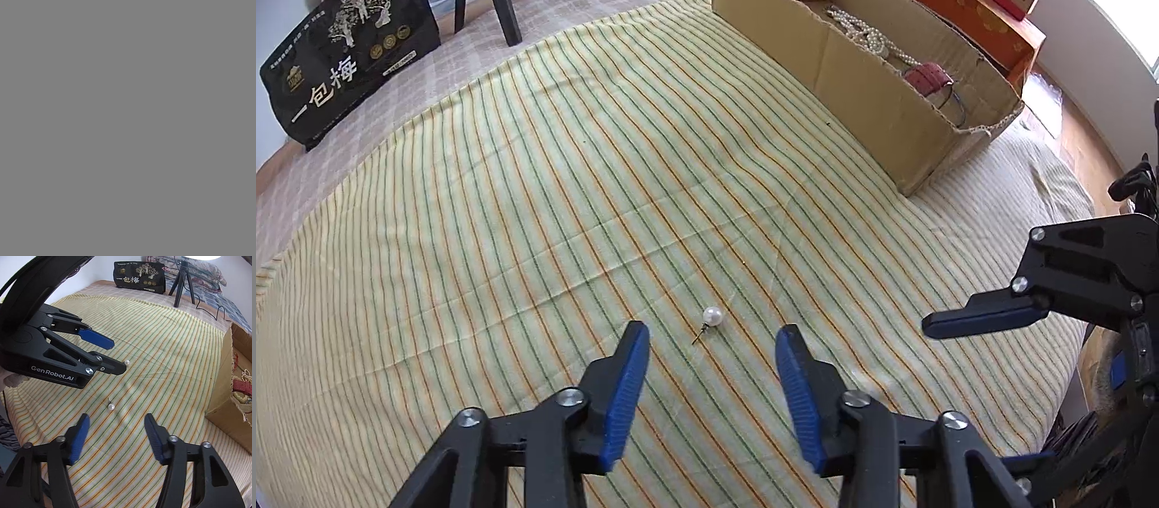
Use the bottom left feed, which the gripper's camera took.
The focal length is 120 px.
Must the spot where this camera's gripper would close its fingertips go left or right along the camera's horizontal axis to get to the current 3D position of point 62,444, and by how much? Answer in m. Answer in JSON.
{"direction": "left", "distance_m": 0.034}

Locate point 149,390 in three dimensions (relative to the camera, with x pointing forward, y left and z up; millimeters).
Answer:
(165, -34, -12)

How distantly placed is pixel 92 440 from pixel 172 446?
0.101 metres

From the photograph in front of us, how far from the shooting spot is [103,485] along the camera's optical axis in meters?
0.100

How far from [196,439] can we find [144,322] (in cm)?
25.2

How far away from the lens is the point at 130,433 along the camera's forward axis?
5.39 inches

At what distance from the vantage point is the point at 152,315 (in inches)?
10.64

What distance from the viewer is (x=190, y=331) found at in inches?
9.40

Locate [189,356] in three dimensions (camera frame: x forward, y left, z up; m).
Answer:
(0.196, -0.117, 0.047)

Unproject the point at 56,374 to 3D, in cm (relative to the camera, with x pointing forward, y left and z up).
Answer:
(7.4, 4.9, 0.5)

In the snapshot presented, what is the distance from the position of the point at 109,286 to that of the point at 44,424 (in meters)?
0.628

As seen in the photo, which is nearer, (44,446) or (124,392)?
(44,446)

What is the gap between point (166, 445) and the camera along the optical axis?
0.071m

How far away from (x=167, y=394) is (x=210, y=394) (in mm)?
77

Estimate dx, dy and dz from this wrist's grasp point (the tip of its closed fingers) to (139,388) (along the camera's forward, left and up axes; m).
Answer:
(0.039, -0.028, 0.030)

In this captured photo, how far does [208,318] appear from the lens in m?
0.294

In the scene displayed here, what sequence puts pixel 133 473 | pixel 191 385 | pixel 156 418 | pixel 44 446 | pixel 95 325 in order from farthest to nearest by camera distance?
pixel 95 325
pixel 191 385
pixel 156 418
pixel 133 473
pixel 44 446

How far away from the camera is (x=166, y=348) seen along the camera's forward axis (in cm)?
20.6

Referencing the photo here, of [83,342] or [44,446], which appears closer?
[44,446]

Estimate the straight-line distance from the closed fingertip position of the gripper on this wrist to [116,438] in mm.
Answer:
30

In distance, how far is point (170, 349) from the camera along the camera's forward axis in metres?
0.205

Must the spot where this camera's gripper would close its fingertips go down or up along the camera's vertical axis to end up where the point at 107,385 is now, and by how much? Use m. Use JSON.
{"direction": "up", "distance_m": 0.034}

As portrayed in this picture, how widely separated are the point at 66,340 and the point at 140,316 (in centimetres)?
23.6

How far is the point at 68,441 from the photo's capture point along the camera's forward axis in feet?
0.226

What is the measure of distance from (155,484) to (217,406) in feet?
0.397

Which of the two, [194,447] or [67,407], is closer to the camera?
[194,447]

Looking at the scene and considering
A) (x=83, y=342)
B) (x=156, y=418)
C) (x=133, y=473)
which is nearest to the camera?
(x=133, y=473)
